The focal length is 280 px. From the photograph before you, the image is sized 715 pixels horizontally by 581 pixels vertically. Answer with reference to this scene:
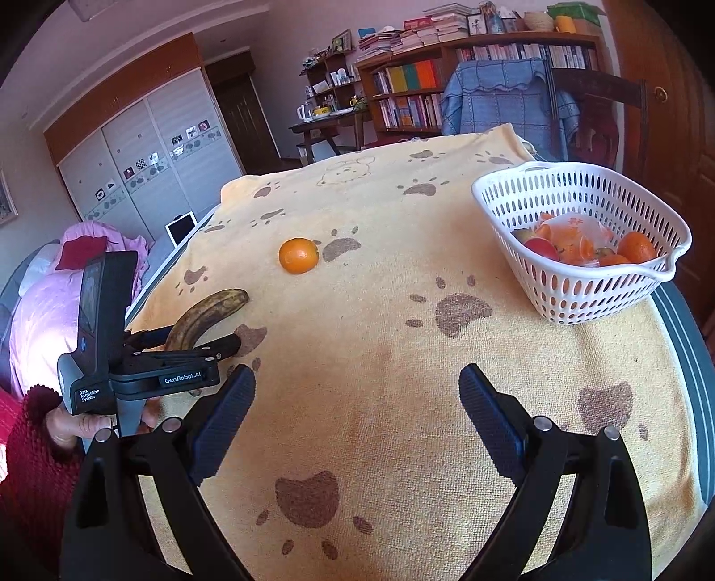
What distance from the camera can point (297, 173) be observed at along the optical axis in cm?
54.3

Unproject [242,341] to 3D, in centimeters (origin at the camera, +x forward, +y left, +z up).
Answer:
(24.3, 10.5, -4.6)

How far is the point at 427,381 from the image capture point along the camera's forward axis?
169 millimetres

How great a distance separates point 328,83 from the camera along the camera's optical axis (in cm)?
212.1

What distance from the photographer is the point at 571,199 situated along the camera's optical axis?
203 millimetres

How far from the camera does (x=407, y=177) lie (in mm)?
395

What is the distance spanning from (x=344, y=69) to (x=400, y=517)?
104.09 inches

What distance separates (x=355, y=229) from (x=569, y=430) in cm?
29.6

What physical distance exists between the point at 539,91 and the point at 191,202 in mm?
3714

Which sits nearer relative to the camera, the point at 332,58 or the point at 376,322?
the point at 376,322

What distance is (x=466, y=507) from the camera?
0.102m

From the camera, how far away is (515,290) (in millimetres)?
199

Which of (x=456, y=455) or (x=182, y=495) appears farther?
(x=456, y=455)

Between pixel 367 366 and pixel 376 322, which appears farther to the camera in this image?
pixel 376 322

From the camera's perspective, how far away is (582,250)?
0.142m

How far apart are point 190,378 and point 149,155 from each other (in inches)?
149.90

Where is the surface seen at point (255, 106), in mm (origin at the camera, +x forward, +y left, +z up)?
(4273, 1951, 3678)

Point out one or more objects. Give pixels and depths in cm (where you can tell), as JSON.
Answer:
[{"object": "chair", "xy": [599, 116]}, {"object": "white fruit basket", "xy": [581, 291], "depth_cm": 11.0}, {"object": "blue cover", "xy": [501, 107], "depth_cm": 80.9}]
